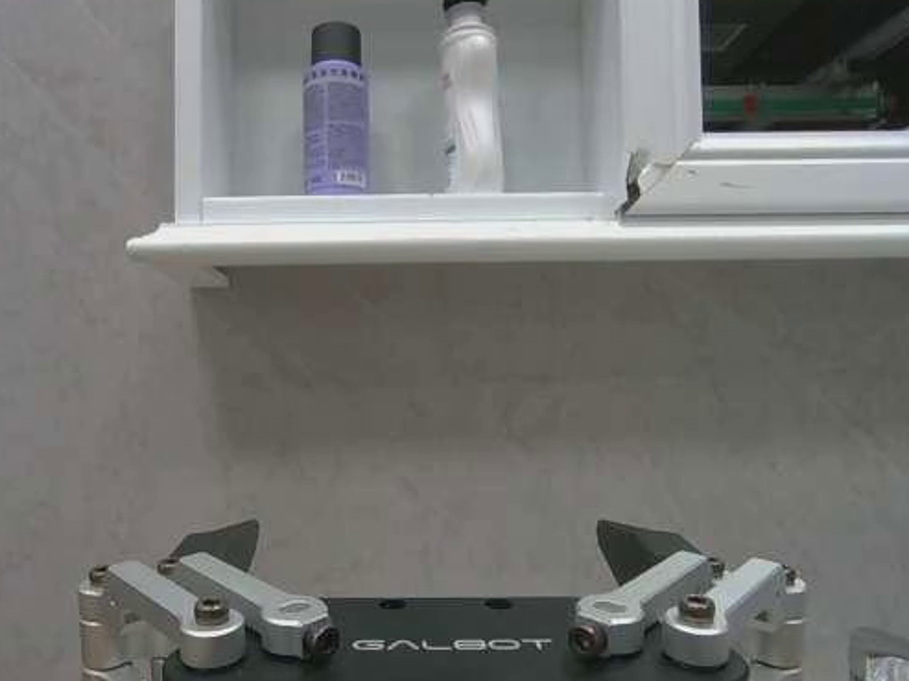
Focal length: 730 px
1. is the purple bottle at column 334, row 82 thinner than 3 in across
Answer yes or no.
Yes.
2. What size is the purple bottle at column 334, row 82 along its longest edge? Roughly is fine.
Roughly 5 in at its longest.
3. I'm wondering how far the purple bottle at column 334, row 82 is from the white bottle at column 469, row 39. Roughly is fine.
4 in or so.
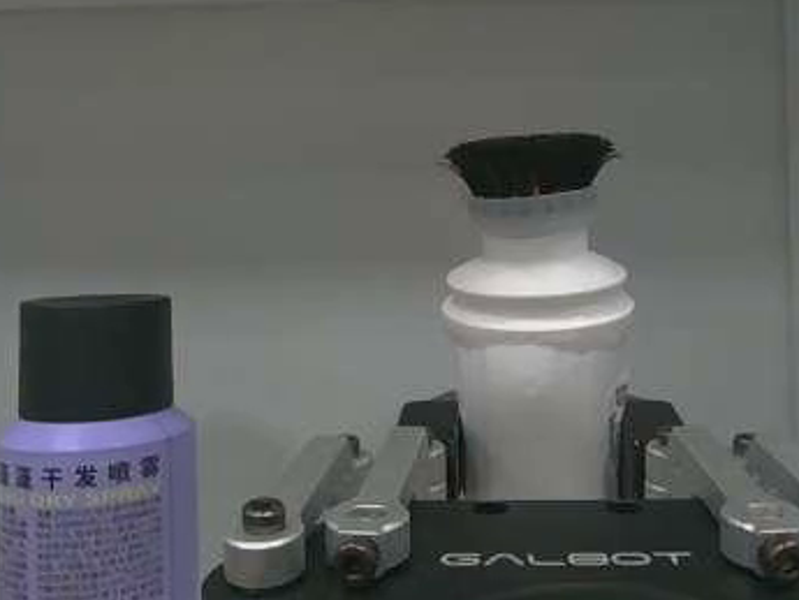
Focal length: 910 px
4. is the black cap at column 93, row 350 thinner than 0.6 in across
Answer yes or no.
No.
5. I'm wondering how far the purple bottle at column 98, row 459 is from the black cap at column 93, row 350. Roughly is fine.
1 in or so.
